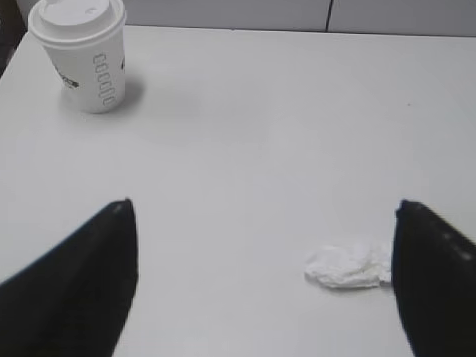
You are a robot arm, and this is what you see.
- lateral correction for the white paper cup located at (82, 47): Left
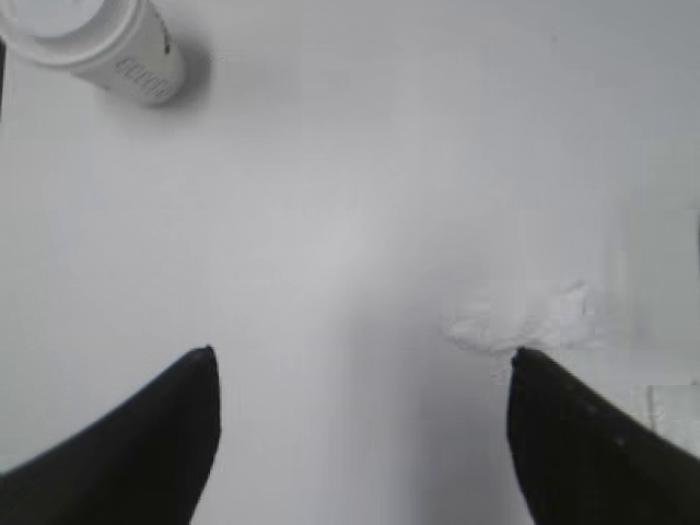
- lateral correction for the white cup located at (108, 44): Left
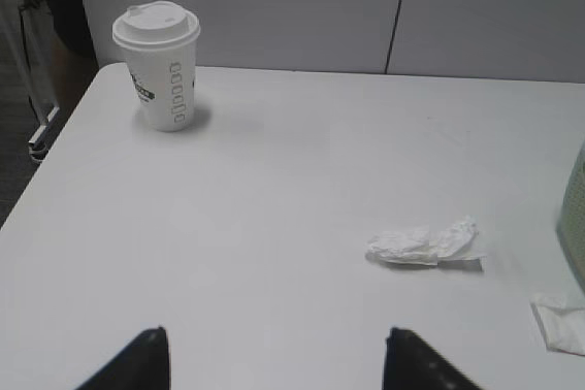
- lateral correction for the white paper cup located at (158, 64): Left
